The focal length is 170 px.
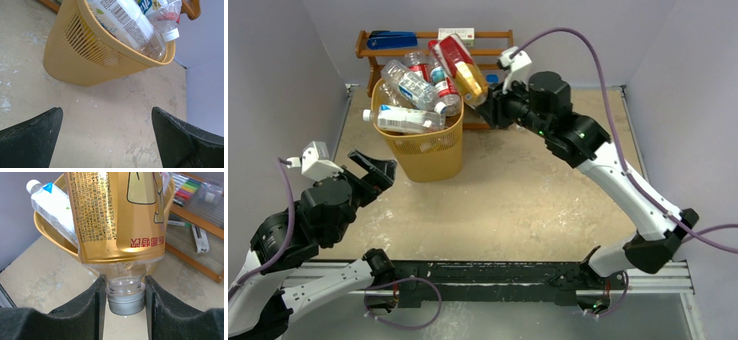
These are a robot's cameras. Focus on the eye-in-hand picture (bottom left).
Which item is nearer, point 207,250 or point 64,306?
point 64,306

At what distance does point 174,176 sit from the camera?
48.7 cm

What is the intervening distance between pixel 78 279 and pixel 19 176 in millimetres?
392

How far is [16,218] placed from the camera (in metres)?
0.655

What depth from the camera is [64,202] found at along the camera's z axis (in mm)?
308

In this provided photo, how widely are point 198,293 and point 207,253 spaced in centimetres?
13.7

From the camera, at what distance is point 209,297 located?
47.3 centimetres

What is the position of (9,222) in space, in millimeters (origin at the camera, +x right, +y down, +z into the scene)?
(-367, -121, 646)

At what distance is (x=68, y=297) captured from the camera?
58.3 cm

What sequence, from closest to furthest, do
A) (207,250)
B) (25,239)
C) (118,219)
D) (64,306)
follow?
(64,306), (118,219), (207,250), (25,239)

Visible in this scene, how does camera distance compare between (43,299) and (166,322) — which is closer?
(166,322)

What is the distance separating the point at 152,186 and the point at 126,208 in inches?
0.91

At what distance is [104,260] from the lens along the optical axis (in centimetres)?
10.8

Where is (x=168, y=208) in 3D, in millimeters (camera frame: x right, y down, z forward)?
(100, -83, 291)

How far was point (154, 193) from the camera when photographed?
107 millimetres

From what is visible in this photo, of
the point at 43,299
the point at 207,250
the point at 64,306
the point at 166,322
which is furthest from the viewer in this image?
the point at 43,299

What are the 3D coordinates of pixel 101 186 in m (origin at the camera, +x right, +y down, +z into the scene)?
(-0.006, -0.040, 0.100)

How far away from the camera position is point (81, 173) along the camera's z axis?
0.103m

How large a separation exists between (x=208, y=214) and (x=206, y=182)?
8.2cm

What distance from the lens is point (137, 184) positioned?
0.100 m

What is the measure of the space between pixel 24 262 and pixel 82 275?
25.9 centimetres

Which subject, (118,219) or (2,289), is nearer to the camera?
(118,219)

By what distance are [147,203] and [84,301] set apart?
0.068m
